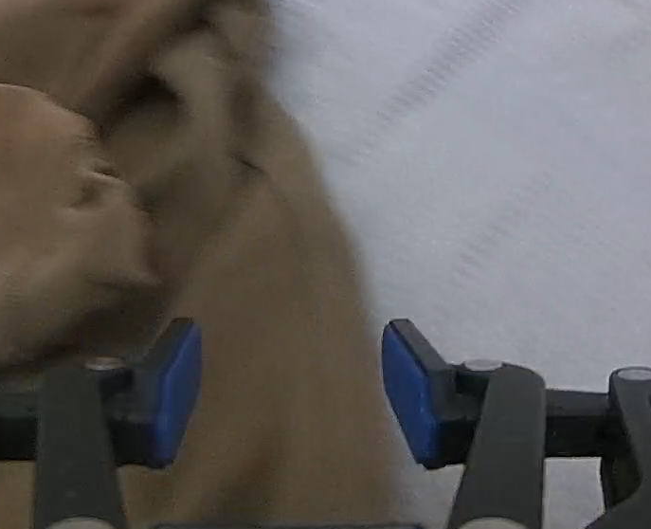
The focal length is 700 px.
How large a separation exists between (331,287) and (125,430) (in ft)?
0.620

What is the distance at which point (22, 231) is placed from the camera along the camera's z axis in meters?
0.291

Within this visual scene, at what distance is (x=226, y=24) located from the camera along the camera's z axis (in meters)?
0.366

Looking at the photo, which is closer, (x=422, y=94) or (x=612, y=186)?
(x=612, y=186)

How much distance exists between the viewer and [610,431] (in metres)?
0.086

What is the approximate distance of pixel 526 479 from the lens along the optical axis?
0.231 ft

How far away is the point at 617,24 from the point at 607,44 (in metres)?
0.017

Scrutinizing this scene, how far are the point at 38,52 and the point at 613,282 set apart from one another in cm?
32.3

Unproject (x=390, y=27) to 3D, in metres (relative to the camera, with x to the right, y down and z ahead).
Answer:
(0.038, -0.134, 0.386)

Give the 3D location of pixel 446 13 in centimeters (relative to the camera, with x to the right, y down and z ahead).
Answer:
(7.0, -14.0, 37.8)

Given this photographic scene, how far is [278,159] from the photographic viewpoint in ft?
1.020

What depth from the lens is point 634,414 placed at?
0.081 m

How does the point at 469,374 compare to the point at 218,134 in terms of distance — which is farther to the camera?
the point at 218,134

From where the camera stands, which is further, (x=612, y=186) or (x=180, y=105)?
(x=180, y=105)

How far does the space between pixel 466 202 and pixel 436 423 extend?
20.5 cm

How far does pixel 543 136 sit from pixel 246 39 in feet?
0.548

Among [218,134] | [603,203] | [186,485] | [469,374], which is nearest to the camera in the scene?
[469,374]

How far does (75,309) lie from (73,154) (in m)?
0.077

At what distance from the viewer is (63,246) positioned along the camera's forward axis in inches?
9.88

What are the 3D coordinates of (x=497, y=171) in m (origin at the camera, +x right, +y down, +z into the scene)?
(0.074, -0.039, 0.296)

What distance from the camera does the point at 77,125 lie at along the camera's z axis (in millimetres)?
299

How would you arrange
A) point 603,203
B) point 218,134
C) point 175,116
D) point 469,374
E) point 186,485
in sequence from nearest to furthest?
point 469,374, point 186,485, point 603,203, point 218,134, point 175,116

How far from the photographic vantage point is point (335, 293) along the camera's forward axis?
27.0 centimetres
